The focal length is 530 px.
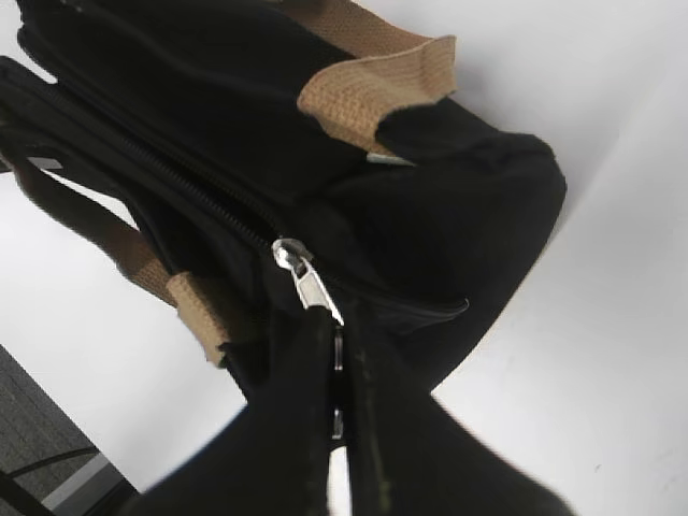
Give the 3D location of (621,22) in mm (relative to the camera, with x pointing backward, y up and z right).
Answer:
(-277, 113, 144)

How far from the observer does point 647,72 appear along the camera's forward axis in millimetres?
273

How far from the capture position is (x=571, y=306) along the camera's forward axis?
0.285 m

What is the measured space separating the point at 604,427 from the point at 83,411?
37.8cm

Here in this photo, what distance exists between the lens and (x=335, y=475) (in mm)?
339

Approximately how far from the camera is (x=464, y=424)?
0.306m

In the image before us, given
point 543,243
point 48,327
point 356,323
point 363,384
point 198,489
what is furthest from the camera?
point 48,327

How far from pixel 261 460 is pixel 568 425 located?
0.867 feet

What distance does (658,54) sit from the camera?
27.1 cm

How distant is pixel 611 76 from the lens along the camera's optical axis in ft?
0.916

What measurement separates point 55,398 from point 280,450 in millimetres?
450

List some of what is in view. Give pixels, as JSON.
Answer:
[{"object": "zipper", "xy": [305, 283]}]

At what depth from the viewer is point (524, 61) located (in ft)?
0.971

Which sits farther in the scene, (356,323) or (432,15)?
(432,15)

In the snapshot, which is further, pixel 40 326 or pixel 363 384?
pixel 40 326

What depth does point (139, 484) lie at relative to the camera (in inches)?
15.85

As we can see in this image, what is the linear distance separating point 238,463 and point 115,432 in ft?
1.327

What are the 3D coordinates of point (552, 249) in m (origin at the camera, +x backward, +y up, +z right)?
(-0.289, -0.006, 0.112)
